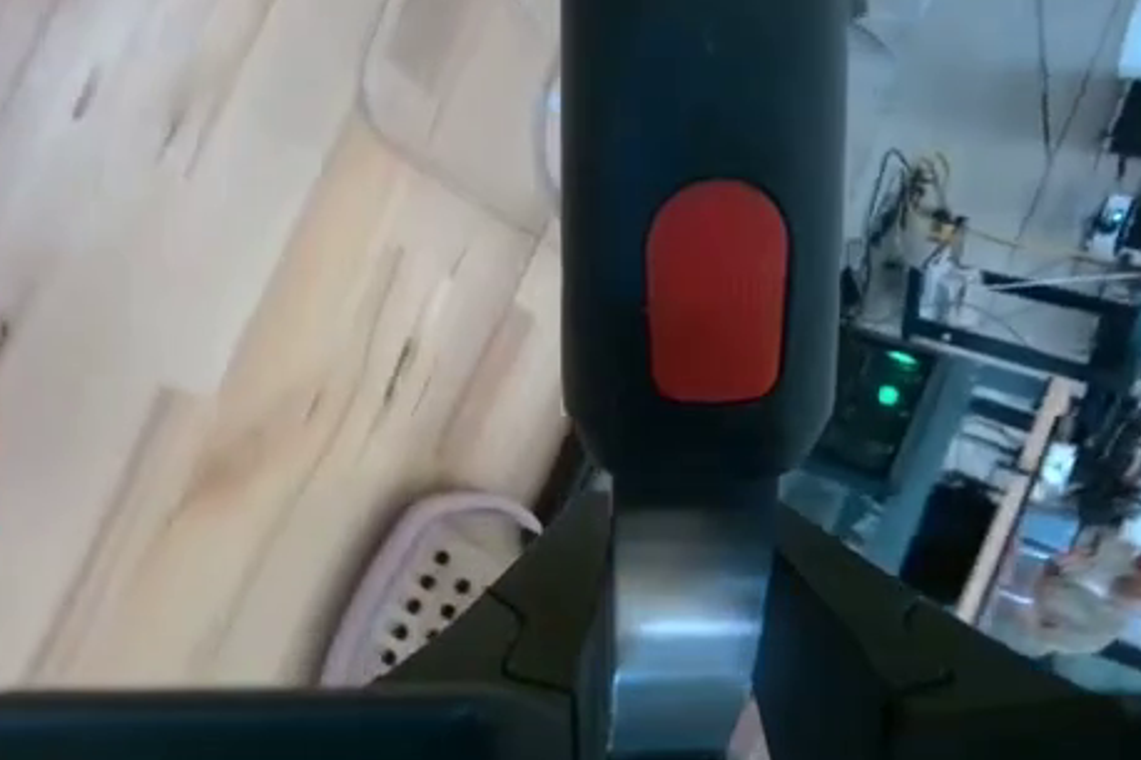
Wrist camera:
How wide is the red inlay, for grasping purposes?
about 12 mm

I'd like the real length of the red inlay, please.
about 19 mm

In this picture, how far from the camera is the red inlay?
about 69 mm

